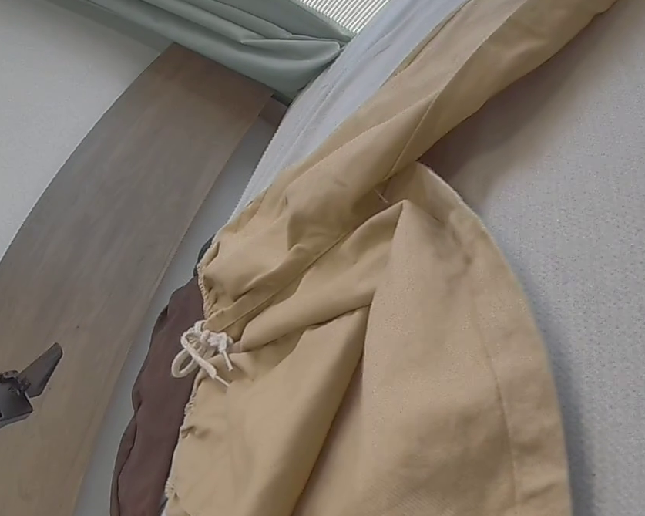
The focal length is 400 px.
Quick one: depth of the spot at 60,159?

107.1 cm.

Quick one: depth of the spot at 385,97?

32.7 cm.

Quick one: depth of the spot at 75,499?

72.4 cm.

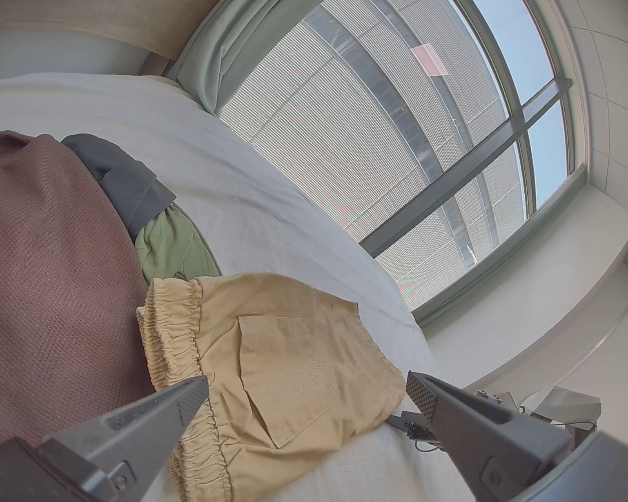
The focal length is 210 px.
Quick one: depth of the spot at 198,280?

13.0 cm.

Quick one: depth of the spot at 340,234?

112.6 cm.

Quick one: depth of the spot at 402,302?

134.4 cm.

